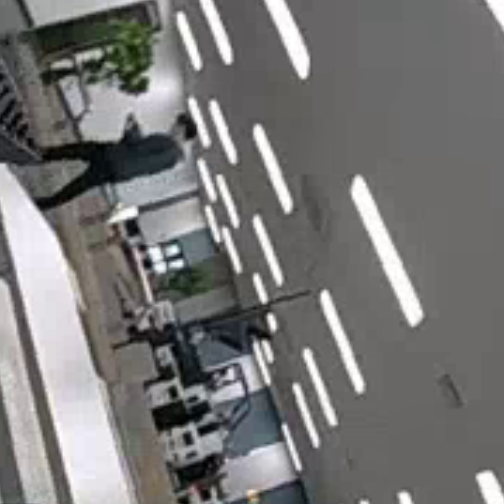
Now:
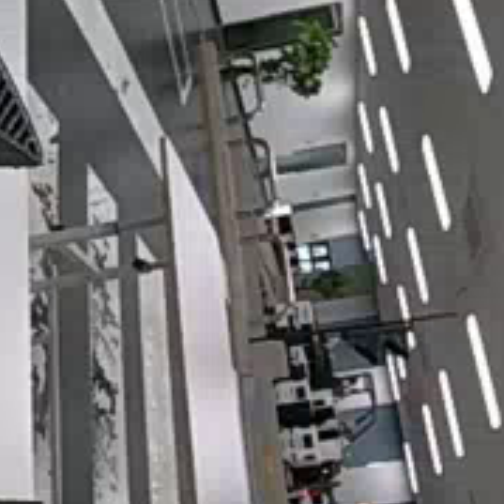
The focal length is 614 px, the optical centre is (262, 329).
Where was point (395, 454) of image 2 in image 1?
[275, 437]
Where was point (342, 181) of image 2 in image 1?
[183, 177]
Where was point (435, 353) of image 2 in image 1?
[296, 332]
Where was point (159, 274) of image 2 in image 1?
[1, 285]
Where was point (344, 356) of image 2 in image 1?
[212, 349]
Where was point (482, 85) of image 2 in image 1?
[301, 72]
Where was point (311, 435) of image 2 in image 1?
[190, 432]
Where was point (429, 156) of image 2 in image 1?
[263, 144]
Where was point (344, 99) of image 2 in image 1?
[173, 95]
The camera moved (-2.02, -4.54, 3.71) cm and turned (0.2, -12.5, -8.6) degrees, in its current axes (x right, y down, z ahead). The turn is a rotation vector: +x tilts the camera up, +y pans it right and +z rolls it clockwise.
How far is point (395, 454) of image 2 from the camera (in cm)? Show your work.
Same point in image 1: (275, 437)
Lens distortion: small
With the camera's turn undone = (275, 437) rotated by (-0.2, 12.5, 8.6) degrees = (394, 453)
Shift in x = 394 - 395 = -1 px, too small to triangulate
Depth by eye ≈ 1217.0 cm
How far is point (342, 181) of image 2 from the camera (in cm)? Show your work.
Same point in image 1: (183, 177)
Lens distortion: small
With the camera's turn undone = (183, 177) rotated by (-0.2, 12.5, 8.6) degrees = (341, 179)
Shift in y = 179 - 181 = -2 px, too small to triangulate
Depth by eye ≈ 1216.7 cm
